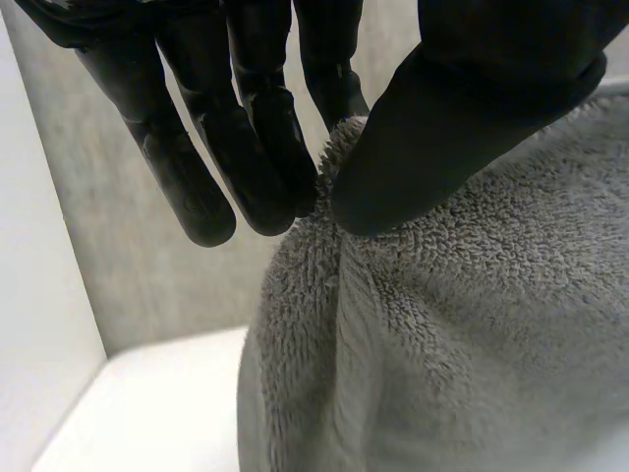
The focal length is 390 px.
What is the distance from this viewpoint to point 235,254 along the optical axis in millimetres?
736

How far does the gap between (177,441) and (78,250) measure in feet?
1.339

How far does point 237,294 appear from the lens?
2.474 ft

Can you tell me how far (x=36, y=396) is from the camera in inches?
20.30

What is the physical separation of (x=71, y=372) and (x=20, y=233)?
0.228m

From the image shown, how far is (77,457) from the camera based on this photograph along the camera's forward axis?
0.471 m

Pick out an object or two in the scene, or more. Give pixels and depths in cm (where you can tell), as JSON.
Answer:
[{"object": "white wall", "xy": [39, 335], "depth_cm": 54.4}, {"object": "cloth", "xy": [462, 335]}]

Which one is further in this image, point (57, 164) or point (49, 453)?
point (57, 164)

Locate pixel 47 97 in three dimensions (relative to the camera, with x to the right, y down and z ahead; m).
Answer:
(-0.443, -0.234, 0.632)

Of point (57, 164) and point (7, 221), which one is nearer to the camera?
point (7, 221)

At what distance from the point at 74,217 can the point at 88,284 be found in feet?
0.411

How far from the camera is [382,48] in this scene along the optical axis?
0.694 metres

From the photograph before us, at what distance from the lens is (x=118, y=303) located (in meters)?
0.723

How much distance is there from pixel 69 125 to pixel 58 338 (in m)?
0.351

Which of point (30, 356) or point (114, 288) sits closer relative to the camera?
point (30, 356)

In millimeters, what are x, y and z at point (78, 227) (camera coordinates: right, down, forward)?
(-423, -21, 682)

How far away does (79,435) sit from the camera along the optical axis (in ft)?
1.685

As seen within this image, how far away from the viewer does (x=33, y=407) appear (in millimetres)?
506
